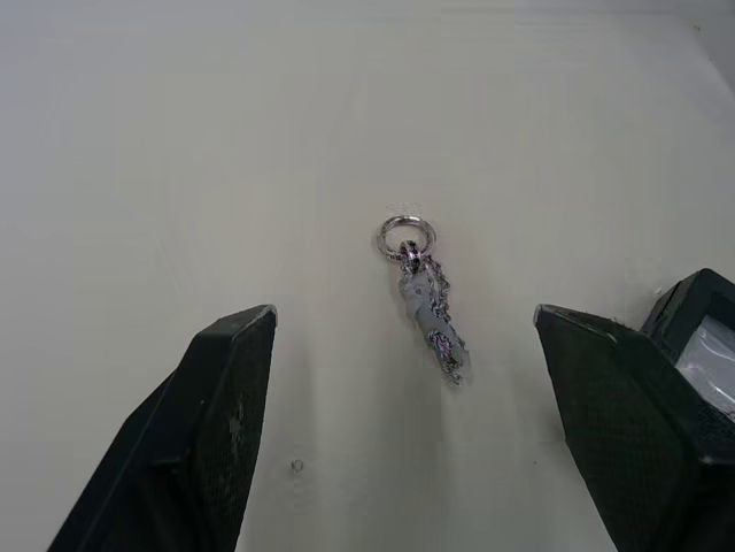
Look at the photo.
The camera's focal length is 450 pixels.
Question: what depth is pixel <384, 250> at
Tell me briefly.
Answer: It's roughly 16.0 cm from the lens.

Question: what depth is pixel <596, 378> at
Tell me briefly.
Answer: It's roughly 7.4 cm from the lens.

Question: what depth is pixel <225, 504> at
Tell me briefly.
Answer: It's roughly 6.4 cm from the lens.

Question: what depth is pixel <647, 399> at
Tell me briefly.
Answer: It's roughly 6.1 cm from the lens.

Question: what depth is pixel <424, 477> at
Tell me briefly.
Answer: It's roughly 12.2 cm from the lens.

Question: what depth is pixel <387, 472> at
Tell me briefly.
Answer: It's roughly 12.3 cm from the lens.

